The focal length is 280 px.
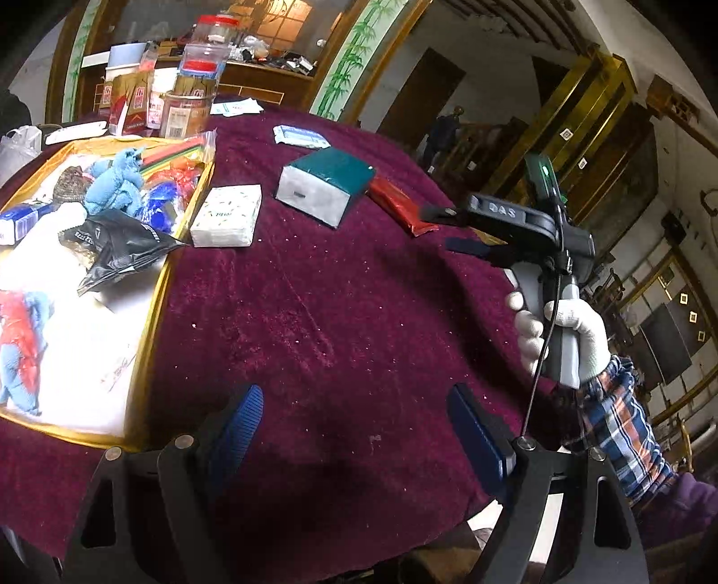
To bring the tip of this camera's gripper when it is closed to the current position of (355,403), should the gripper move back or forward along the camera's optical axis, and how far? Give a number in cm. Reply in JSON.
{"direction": "forward", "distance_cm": 6.2}

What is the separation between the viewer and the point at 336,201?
0.291m

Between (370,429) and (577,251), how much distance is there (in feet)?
0.715

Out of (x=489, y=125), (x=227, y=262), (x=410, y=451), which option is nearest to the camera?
(x=410, y=451)

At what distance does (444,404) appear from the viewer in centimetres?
22.7

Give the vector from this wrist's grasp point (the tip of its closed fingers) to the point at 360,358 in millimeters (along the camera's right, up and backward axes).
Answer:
(4, -4, -90)

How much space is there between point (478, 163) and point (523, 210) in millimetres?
3626

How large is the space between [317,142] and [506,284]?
1.537ft

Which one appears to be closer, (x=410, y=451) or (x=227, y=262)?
(x=410, y=451)

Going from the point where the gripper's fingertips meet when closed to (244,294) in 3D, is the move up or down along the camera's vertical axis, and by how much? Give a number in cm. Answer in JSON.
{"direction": "up", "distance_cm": 4.7}

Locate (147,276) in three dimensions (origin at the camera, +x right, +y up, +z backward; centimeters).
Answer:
(-14.4, 2.4, -15.2)

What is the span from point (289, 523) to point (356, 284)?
21.9 cm

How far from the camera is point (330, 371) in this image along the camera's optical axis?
201mm

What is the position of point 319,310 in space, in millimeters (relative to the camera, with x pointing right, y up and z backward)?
(-30, 0, -233)

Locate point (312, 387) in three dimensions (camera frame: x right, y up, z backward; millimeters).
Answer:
(-29, -54, -185)

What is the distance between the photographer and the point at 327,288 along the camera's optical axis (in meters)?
0.254

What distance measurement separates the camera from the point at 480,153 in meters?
2.901

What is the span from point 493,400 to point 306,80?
138.1cm

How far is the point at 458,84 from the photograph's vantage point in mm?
3399

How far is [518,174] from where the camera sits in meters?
1.765

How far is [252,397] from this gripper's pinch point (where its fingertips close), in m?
0.050

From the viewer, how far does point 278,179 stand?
34.3 cm

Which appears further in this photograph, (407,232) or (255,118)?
(255,118)

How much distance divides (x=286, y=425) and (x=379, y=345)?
110 millimetres

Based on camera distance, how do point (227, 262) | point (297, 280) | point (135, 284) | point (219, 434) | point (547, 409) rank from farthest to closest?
point (547, 409)
point (297, 280)
point (227, 262)
point (135, 284)
point (219, 434)

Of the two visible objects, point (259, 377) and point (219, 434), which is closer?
point (219, 434)

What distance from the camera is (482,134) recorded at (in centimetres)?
268.6
